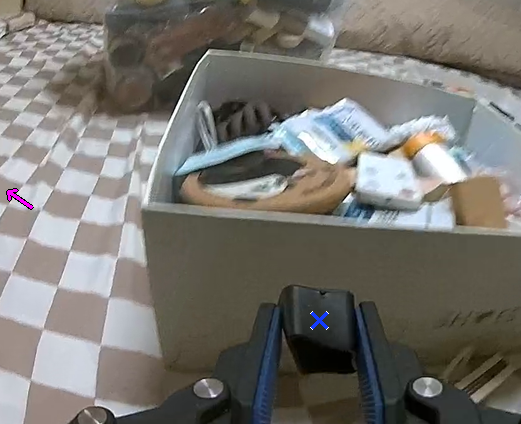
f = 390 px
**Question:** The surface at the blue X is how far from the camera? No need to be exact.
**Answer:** 106 mm

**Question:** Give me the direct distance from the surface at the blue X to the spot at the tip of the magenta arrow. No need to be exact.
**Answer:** 326 mm

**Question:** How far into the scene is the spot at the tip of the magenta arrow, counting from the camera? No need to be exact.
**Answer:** 304 mm

